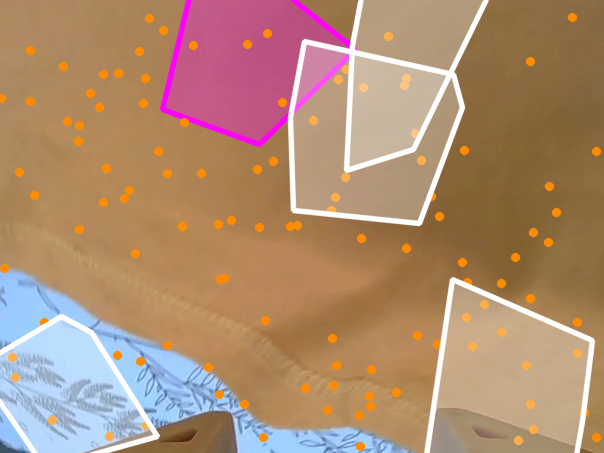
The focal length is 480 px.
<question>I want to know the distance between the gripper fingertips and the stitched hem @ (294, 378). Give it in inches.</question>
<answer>approx. 2.6 inches</answer>
